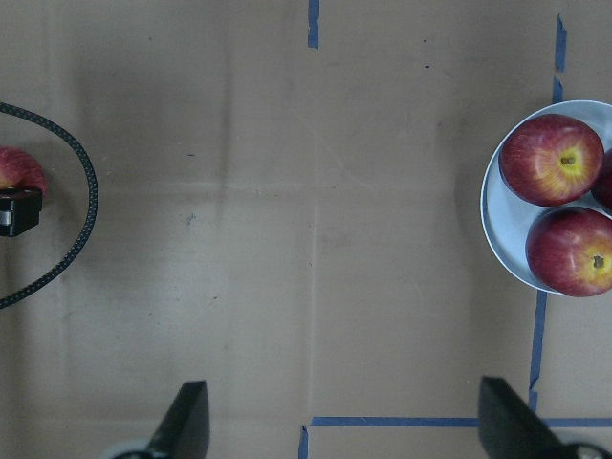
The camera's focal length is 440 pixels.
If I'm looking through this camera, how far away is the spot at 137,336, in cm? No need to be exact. about 45 centimeters
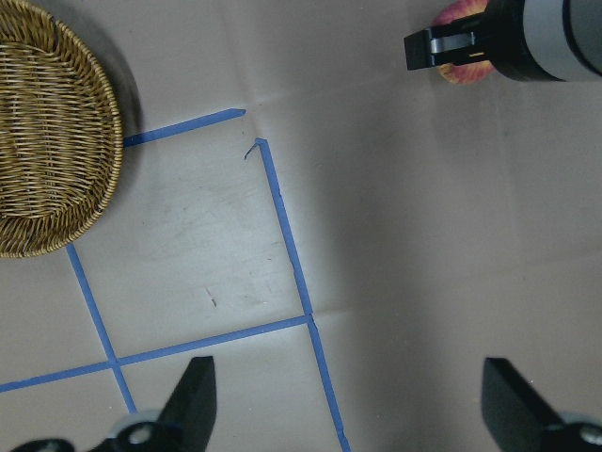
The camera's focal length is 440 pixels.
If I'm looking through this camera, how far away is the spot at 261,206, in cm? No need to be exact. about 46 centimeters
